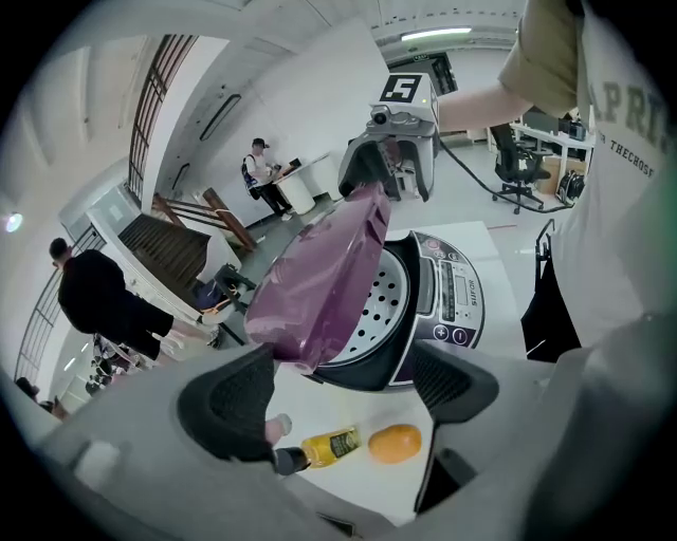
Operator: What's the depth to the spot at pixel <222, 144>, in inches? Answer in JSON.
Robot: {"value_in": 94.1}
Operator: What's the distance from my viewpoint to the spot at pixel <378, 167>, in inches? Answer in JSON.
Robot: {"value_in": 9.6}
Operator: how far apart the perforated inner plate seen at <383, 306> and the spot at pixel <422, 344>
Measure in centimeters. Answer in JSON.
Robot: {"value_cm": 17.6}
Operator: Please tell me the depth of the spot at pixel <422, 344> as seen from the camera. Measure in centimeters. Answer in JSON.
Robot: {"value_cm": 7.5}
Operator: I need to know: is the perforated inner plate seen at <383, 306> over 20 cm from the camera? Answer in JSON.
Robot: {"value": true}
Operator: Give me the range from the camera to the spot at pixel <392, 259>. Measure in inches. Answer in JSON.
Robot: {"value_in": 10.1}
